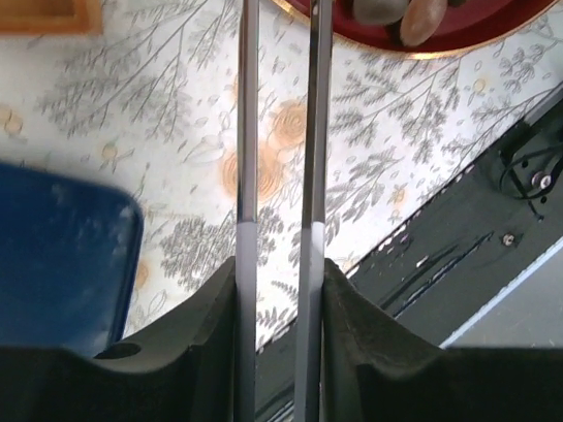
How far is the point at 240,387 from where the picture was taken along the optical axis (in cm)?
11.0

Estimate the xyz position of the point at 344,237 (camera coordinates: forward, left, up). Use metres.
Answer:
(0.326, -0.046, -0.020)

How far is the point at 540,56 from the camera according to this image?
1.041 feet

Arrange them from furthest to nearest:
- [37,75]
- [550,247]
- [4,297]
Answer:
1. [550,247]
2. [4,297]
3. [37,75]

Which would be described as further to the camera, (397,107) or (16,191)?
(397,107)

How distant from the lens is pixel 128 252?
284 mm

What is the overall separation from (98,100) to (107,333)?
6.08 inches

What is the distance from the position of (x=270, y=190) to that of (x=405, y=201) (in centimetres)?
10.5

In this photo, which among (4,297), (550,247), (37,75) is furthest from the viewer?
(550,247)

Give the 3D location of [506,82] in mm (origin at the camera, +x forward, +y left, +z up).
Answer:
(317, -163, 94)

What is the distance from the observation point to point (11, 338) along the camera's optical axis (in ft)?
0.935

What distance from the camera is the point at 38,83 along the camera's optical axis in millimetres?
242

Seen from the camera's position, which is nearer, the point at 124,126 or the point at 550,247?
the point at 124,126

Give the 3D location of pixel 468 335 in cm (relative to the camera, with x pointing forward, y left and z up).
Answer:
(38.9, -16.6, -11.1)

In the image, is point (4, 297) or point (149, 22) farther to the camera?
point (4, 297)

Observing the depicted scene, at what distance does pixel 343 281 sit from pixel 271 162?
0.182m

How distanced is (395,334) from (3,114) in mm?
248

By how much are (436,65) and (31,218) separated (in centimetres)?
27.5

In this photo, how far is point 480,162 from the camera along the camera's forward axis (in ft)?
1.095

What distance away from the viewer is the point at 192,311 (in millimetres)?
97

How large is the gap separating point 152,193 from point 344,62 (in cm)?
14.7

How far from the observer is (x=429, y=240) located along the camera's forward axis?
346 millimetres

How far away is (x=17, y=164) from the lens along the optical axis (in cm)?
25.2
